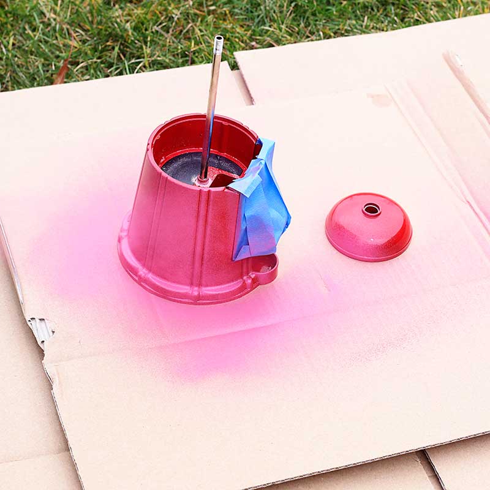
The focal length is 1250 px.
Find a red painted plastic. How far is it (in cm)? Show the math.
Pixel: (191, 220)
Opposite edges: (191, 114), (191, 303)
Size in pixels = 303 − 114 = 189 px
Real size ≈ 16.5 cm
Depth = focal length × real size / size in pixels = 1250 × 16.5 / 189 = 109.1 cm
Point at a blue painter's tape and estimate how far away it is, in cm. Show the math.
Pixel: (260, 207)
Opposite edges: (255, 255), (264, 139)
Size in pixels = √((264 − 255)² + (255 − 139)²) = 116 px
Real size ≈ 9.8 cm
Depth = focal length × real size / size in pixels = 1250 × 9.8 / 116 = 105.6 cm
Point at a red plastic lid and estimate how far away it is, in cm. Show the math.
Pixel: (369, 228)
Opposite edges: (327, 220), (410, 234)
Size in pixels = √((410 − 327)² + (234 − 220)²) = 84 px
Real size ≈ 7.7 cm
Depth = focal length × real size / size in pixels = 1250 × 7.7 / 84 = 114.6 cm
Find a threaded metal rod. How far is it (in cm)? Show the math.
Pixel: (211, 106)
Opposite edges: (202, 181), (219, 36)
Size in pixels = √((219 − 202)² + (181 − 36)²) = 146 px
Real size ≈ 12.1 cm
Depth = focal length × real size / size in pixels = 1250 × 12.1 / 146 = 103.6 cm
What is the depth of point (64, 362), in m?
1.056
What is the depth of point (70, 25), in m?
1.465
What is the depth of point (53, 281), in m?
1.114
